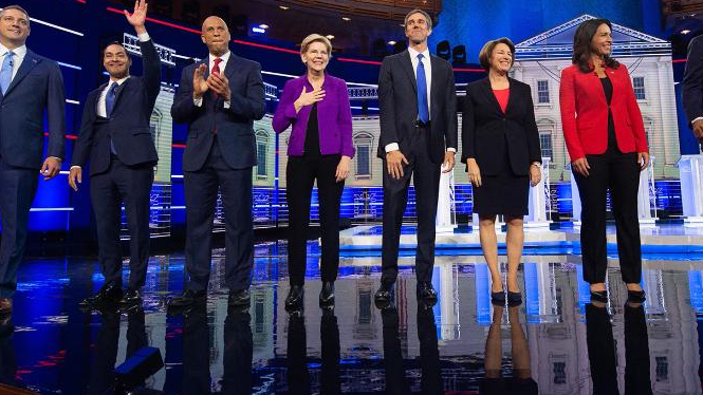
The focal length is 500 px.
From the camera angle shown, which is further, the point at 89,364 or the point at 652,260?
the point at 652,260

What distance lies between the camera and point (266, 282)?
3731 millimetres

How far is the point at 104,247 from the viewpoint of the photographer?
3.02 metres

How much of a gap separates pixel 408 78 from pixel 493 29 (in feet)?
39.0

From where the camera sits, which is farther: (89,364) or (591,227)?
(591,227)

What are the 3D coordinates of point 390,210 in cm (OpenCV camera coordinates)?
(23, 7, 270)

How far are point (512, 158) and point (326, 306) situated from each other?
1239mm

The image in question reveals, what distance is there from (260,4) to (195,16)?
140 cm

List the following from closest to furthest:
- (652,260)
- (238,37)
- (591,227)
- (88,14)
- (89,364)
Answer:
(89,364), (591,227), (652,260), (88,14), (238,37)

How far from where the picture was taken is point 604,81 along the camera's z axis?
2.47 meters

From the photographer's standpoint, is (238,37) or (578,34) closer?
(578,34)

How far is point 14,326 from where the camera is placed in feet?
7.70

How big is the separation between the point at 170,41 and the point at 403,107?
907 cm

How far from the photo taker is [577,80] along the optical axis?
8.17 ft

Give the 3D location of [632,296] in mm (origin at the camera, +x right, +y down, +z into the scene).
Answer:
(1384, 485, 2293)

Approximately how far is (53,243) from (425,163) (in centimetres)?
725

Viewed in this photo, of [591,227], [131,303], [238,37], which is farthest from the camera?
[238,37]

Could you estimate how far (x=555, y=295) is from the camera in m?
2.67

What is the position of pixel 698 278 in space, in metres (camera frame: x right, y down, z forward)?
(2.31, 0.54, 3.05)

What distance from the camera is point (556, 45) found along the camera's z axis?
12.4 meters

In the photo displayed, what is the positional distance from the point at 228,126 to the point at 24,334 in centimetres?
127

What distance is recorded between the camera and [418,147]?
2.70 meters

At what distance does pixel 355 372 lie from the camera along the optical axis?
58.0 inches
